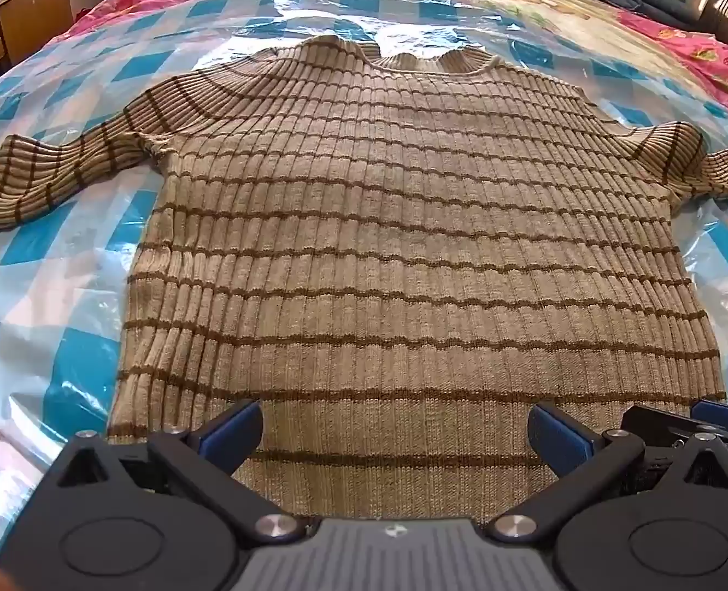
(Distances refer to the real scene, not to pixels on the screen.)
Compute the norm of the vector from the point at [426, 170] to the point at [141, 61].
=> 33.3 cm.
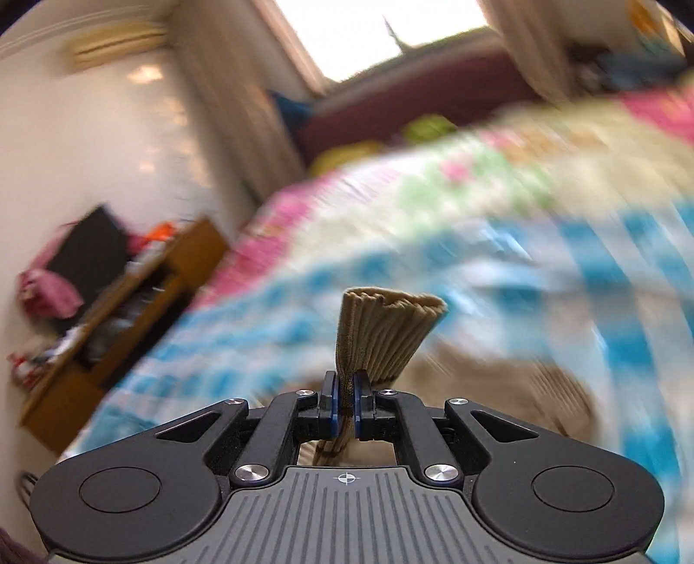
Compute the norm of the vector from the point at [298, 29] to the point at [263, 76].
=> 47.0 cm.
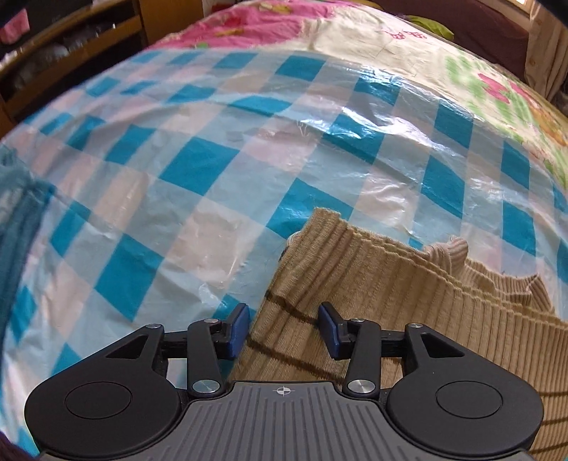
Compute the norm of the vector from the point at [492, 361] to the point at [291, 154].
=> 24.1 cm.
